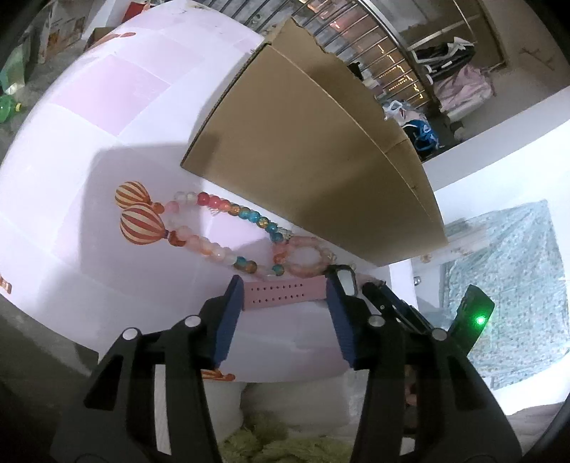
depth check: the point at (378, 105) vs the point at (221, 337), which is farther
The point at (378, 105).
Along the viewing direction, how far away is the point at (145, 245)?
0.115 metres.
Can you measure the point at (221, 337) to the point at (378, 105)?
0.349 metres.
which of the point at (205, 162) and the point at (383, 258) does the camera see from farther away
The point at (383, 258).
Measure how far the point at (383, 258) and the point at (242, 239) are from each other.
0.199 metres.
camera to the point at (242, 239) distance pls
0.167 metres.
Using depth, how far is the point at (205, 162) from the point at (291, 297)?
0.127 metres.
What depth does the camera see the point at (291, 297) at?
0.179 metres.
